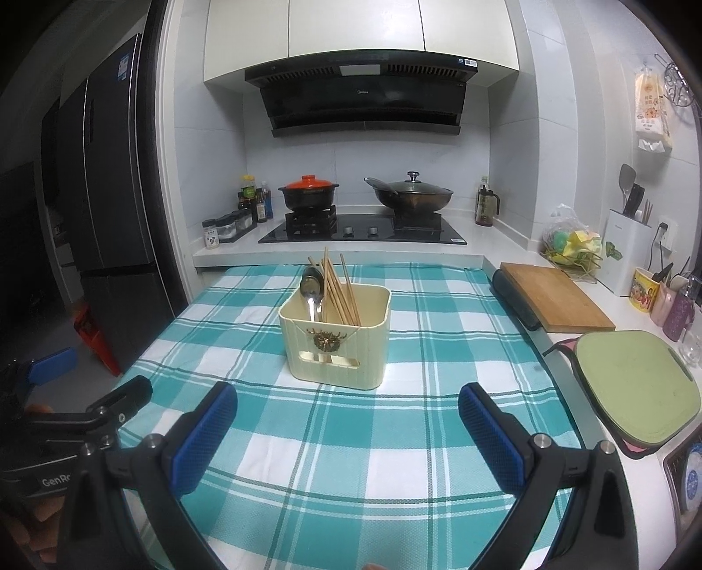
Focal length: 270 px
- From where this photo was taken, how far away is the tub located at 335,335? Roughly is fine.
- Roughly 15 inches.
- Estimate how far the tub located at 335,335 lies from the point at 328,85 in the physical scene. Roughly is fine.
- Roughly 42 inches.
- What is the depth value of the point at 308,202? Roughly is fine.
- Roughly 40 inches.
- What's the range from the camera to the point at 172,214? Roughly is fine.
- Roughly 30 inches.
